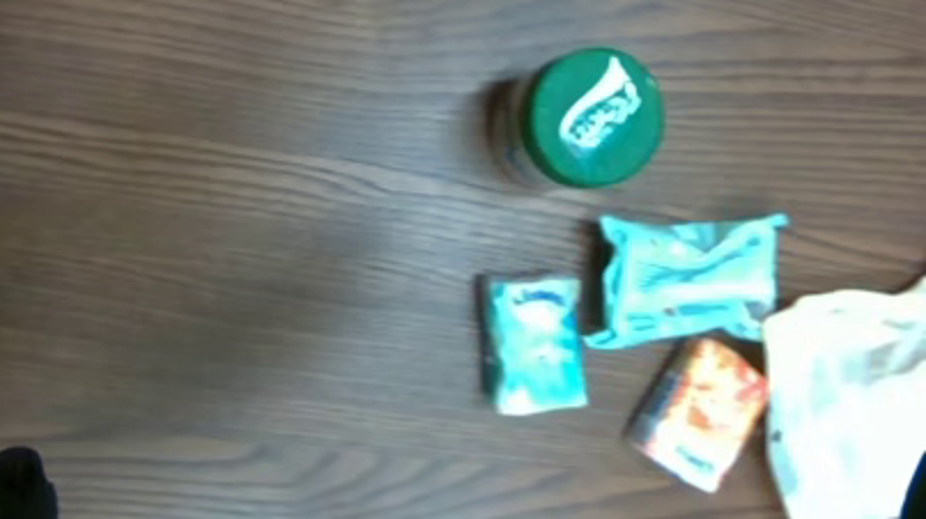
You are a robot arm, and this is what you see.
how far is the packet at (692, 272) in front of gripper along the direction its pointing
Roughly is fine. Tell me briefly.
30 cm more.
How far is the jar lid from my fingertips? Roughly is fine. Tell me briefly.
The fingertips are 28 cm from the jar lid.
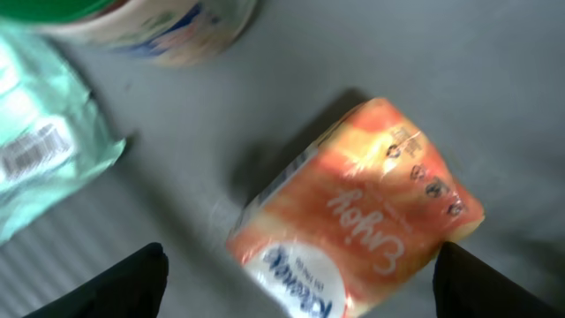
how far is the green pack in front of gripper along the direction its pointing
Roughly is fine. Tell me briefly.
3 cm more.
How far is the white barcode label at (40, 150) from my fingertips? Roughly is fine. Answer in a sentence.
The fingertips are 10 cm from the white barcode label at (40, 150).
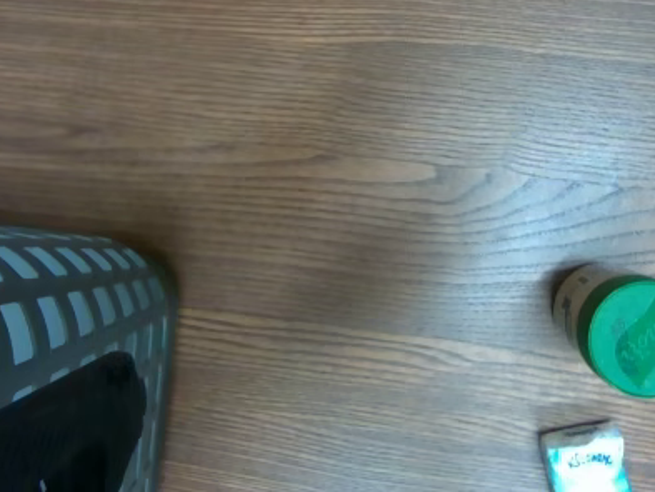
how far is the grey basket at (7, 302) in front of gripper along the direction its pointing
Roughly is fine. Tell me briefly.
9 cm more.
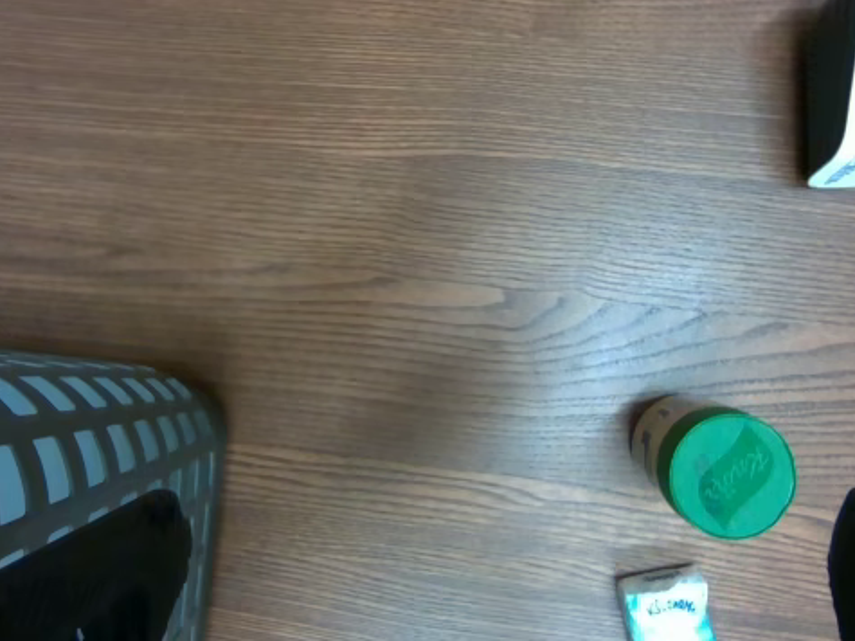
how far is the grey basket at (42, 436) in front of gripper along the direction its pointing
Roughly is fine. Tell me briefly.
9 cm more.
